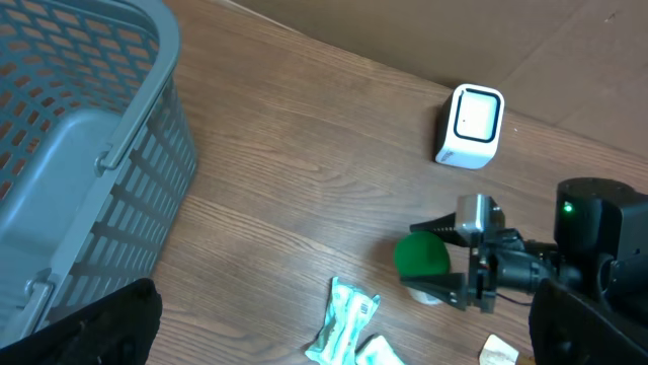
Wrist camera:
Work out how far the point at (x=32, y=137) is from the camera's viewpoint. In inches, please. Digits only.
19.0
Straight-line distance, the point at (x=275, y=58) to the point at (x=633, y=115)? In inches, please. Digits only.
25.5
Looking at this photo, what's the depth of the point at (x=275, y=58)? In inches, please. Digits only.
24.9
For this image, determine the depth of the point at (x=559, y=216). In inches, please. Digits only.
12.7
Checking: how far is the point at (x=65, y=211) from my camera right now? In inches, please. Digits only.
19.4
